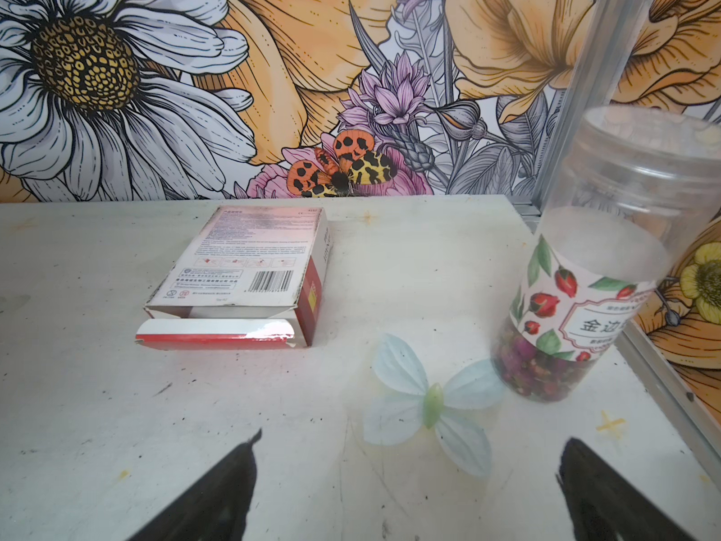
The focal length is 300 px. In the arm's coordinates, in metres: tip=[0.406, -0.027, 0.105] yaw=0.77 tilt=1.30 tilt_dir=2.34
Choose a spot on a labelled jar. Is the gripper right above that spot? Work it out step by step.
Labelled jar: pixel (604, 281)
Spot straight below the gripper: (400, 533)
Offset right in the picture ≈ 0.094 m
Offset up in the picture ≈ 0.074 m
Picture right, in the arm's axes = (cos(yaw), sin(yaw)) = (cos(0.77), sin(0.77)) = (0.718, 0.696)
Picture up, in the arm's axes = (-sin(yaw), cos(yaw)) = (-0.696, 0.718)
Move = offset right × picture right + offset up × picture up = 0.094 × (0.718, 0.696) + 0.074 × (-0.696, 0.718) = (0.016, 0.119) m
Target = tip + move = (0.406, -0.027) + (0.016, 0.119) = (0.422, 0.092) m
Distance to move = √(0.016² + 0.119²) = 0.120 m
Lined up (within 0.02 m)? 0.120 ≥ 0.02, so no
